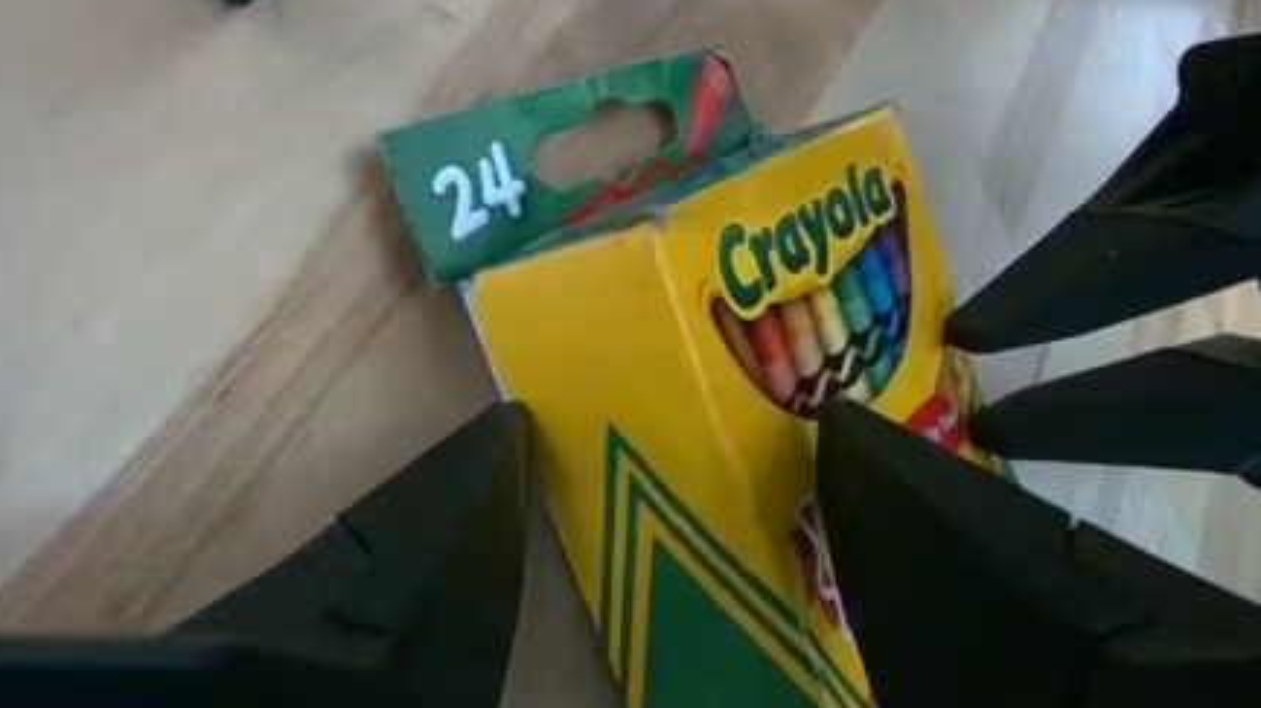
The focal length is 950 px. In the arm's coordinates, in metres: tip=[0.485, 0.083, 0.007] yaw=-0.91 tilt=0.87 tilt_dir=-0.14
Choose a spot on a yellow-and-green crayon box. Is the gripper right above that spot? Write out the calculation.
Yellow-and-green crayon box: pixel (712, 292)
Where the gripper would land: (681, 435)
Gap right in the picture ≈ -0.010 m, after correcting for the viewing angle (in raw pixels, the point is right of the landing spot)
Gap up in the picture ≈ 0.014 m
Picture right, in the arm's axes = (cos(yaw), sin(yaw)) = (cos(-0.91), sin(-0.91)) = (0.614, -0.790)
Picture up, in the arm's axes = (-sin(yaw), cos(yaw)) = (0.790, 0.614)
Move = gap right × picture right + gap up × picture up = -0.010 × (0.614, -0.790) + 0.014 × (0.790, 0.614) = (0.005, 0.016) m
Goal = tip + move = (0.485, 0.083) + (0.005, 0.016) = (0.490, 0.099) m
Length of the move = √(0.005² + 0.016²) = 0.017 m
Lined up (within 0.02 m)? 0.017 < 0.02, so yes
